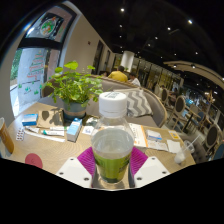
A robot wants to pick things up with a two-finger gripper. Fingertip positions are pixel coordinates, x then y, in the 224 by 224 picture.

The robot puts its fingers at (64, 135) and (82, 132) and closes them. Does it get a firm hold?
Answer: Yes

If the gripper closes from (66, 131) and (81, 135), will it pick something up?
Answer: Yes

